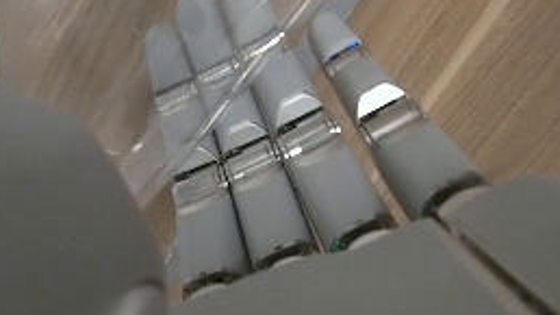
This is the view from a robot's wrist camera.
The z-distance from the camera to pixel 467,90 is 35.6 cm.
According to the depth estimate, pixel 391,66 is 32.4 cm from the camera.
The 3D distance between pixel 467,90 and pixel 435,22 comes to 5.8 cm.
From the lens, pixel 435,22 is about 32.3 cm away.
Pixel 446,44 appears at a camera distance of 33.4 cm.
